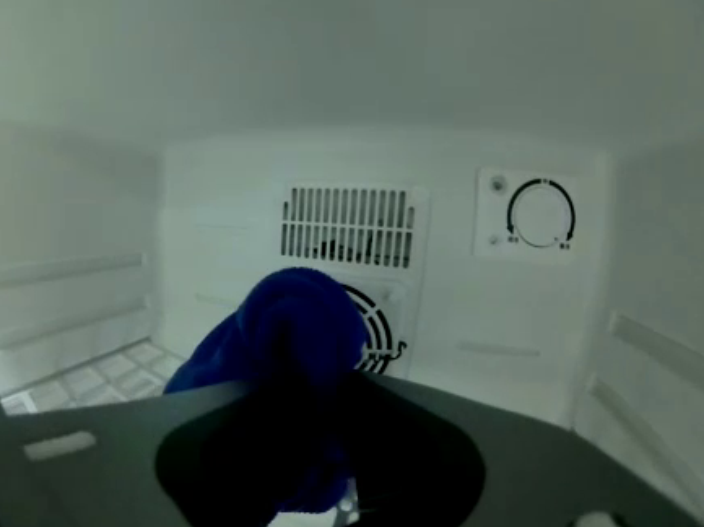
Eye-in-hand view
Could you tell me the width of the vent grille located at 350,225? Round it.
The vent grille located at 350,225 has a width of 5 cm.
Quick one: depth of the blue cloth? Round it.
The camera sees the blue cloth at a depth of 9 cm.
how long is the thing, the vent grille located at 350,225
Round it.
Along its longest axis, the vent grille located at 350,225 measures 9 cm.
How far are the blue cloth located at 296,334 and the vent grille located at 350,225 from each other? Round it.
The actual distance between the blue cloth located at 296,334 and the vent grille located at 350,225 is close to 8 cm.
